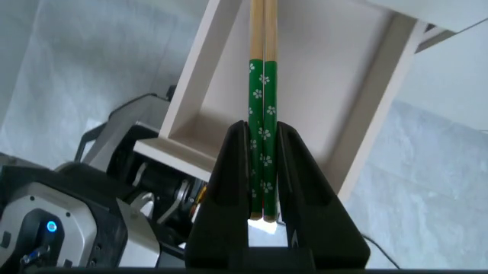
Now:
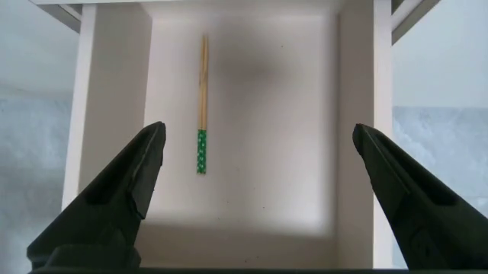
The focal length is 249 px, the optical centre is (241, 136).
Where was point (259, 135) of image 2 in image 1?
[300, 83]
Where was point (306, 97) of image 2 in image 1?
[343, 67]
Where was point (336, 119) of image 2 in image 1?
[357, 90]
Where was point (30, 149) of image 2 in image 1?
[95, 31]
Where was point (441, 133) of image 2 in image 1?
[428, 136]
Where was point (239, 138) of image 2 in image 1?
[285, 80]
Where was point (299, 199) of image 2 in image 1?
[310, 135]
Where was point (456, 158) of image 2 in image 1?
[429, 158]
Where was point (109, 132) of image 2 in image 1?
[208, 43]
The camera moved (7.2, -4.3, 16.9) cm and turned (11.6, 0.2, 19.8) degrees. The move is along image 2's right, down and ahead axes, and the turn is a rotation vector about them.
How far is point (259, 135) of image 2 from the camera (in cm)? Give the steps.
Match in image 1: (300, 83)
Lens distortion: small
With the camera's turn undone = (300, 83) rotated by (-11.6, -0.2, -19.8) degrees = (285, 117)
Parallax in x = 285 − 259 = 26 px
Pixels from centre = 285 − 241 = 44 px
Depth = (focal length × move right − pixels from centre × move ahead) ÷ parallax = (249 × 7.2 − 44 × 16.9) ÷ 26 = (1792.8 − 743.6) ÷ 26 = 1049.2 ÷ 26 = 40.4 cm
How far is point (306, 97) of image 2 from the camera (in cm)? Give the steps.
Match in image 1: (343, 67)
Lens distortion: small
With the camera's turn undone = (343, 67) rotated by (-11.6, -0.2, -19.8) degrees = (318, 90)
Parallax in x = 318 − 306 = 12 px
Pixels from centre = 318 − 241 = 77 px
Depth = (focal length × move right − pixels from centre × move ahead) ÷ parallax = (249 × 7.2 − 77 × 16.9) ÷ 12 = (1792.8 − 1301.3) ÷ 12 = 491.5 ÷ 12 = 41.0 cm
